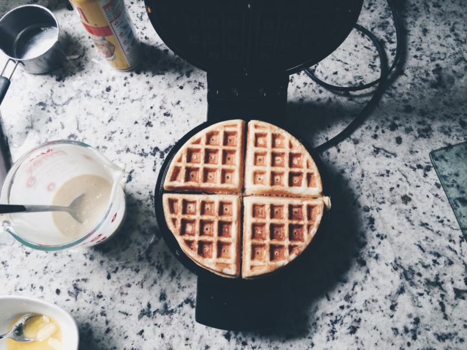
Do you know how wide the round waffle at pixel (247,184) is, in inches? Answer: About 7.0 inches.
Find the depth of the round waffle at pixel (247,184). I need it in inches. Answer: The round waffle at pixel (247,184) sits about 21.1 inches away.
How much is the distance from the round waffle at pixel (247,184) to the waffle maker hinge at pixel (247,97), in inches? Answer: ~3.8 inches
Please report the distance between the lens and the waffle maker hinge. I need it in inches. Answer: The depth is 21.5 inches.
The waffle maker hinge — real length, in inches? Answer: 3.5 inches or so.
